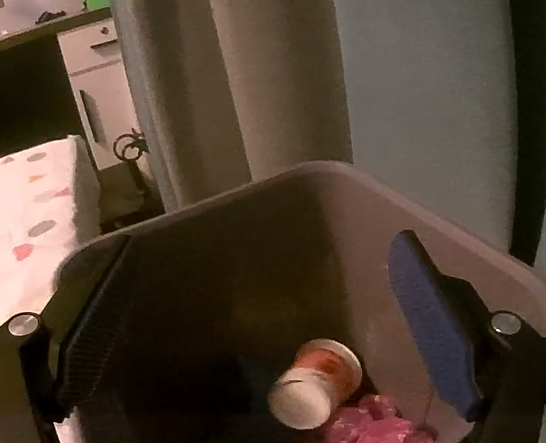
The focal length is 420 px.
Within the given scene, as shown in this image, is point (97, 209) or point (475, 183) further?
point (97, 209)

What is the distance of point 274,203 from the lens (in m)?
0.331

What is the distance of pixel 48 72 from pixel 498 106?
151.2 centimetres

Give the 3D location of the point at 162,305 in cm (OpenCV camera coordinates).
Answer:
(-8.4, 6.7, 31.5)

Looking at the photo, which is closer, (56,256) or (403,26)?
(403,26)

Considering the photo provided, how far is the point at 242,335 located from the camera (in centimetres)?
36.7

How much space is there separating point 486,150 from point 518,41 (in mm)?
57

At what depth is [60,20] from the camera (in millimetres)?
1116

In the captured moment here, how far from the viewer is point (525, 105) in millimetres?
172

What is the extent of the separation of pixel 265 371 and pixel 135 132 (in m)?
1.192

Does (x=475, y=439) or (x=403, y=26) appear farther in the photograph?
(x=403, y=26)

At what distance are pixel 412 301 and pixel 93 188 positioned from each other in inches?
20.24

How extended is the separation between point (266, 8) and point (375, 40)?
0.100m

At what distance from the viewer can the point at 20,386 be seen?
2.37 inches

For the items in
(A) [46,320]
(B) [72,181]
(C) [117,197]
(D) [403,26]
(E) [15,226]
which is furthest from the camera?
(C) [117,197]

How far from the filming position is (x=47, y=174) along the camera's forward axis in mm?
494

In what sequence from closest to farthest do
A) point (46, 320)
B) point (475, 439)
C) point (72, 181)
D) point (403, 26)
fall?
point (475, 439)
point (46, 320)
point (403, 26)
point (72, 181)

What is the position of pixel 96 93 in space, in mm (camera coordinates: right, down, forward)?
(-601, -412, 1283)

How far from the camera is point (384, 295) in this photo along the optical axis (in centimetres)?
32.4

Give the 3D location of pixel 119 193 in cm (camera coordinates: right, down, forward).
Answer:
(-47.8, -7.5, 125.8)

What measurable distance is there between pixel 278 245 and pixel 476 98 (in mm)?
206

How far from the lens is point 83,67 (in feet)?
4.012

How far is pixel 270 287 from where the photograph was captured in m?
0.361
